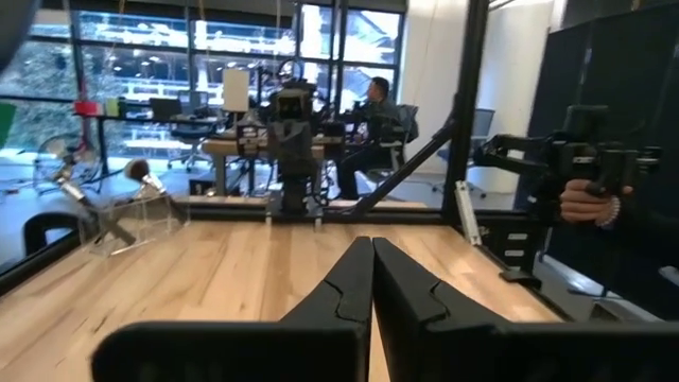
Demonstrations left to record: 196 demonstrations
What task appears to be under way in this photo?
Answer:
A gripper appears to be working at a table where brushes stand in a clear holder.
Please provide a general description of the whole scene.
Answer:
A light wooden tabletop with a dark frame fills the foreground, with brushes in a clear holder on the left and black gripper jaws at the lower edge. A hand holds a black device on the right. Behind the table is an office with desks, a seated person and large windows.
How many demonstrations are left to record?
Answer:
196 demonstrations.
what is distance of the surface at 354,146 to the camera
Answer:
Around 280.8 cm
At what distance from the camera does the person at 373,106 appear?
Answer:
Around 283.9 cm
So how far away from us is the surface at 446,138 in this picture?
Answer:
Around 75.0 cm
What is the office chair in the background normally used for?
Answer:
Sitting at a desk.
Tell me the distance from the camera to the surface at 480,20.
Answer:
Around 69.2 cm
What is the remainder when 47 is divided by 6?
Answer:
Five.
